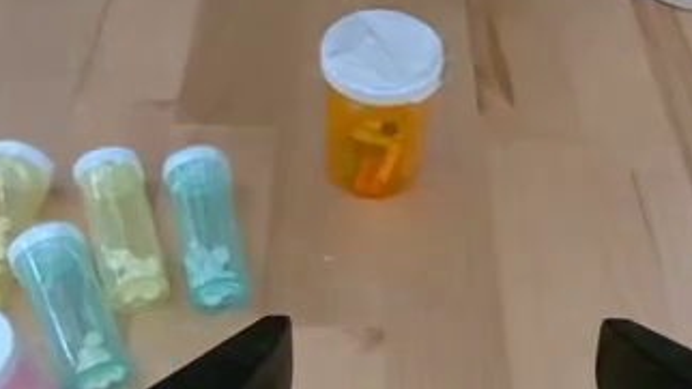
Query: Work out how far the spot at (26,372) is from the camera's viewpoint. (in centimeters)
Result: 20.2
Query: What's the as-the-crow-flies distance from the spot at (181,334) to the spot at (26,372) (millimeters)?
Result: 65
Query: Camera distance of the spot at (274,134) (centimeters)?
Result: 32.0
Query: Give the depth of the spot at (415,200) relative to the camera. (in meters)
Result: 0.299
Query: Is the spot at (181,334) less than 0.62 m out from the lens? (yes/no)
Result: yes
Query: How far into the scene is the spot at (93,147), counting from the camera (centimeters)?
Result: 31.2
